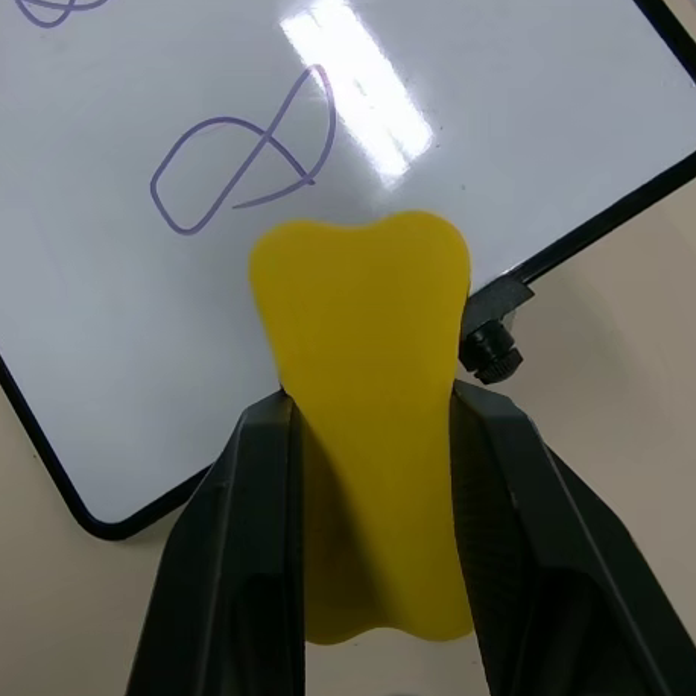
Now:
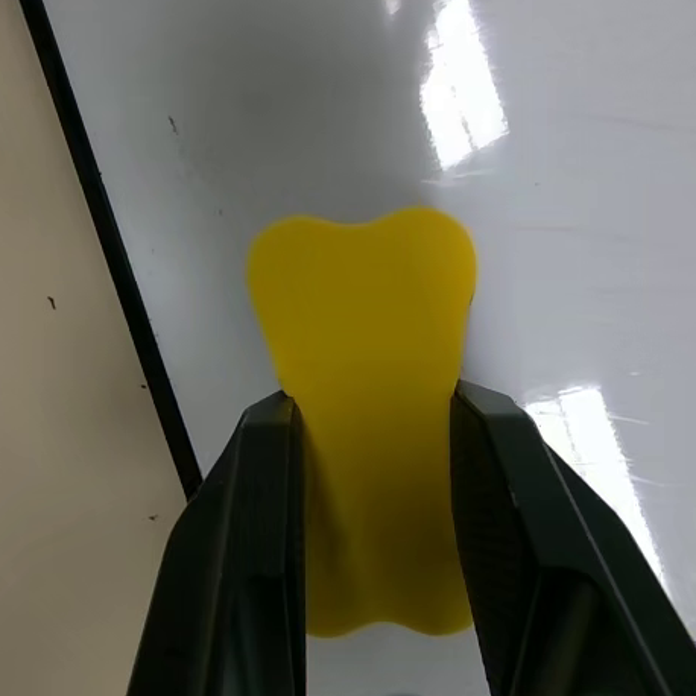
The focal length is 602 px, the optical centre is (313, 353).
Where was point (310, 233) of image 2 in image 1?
moved
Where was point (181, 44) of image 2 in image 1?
out of view
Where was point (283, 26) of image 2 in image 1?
out of view
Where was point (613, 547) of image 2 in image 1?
on the gripper
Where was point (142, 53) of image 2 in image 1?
out of view
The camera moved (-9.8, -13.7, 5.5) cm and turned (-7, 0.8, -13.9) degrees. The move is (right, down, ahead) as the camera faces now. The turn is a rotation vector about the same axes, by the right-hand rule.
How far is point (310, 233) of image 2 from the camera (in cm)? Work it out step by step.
In image 1: it moved, so can't triangulate
Depth ≈ 8.7 cm
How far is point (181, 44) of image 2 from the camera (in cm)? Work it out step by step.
In image 1: out of view, so can't triangulate
Depth ≈ 10.2 cm
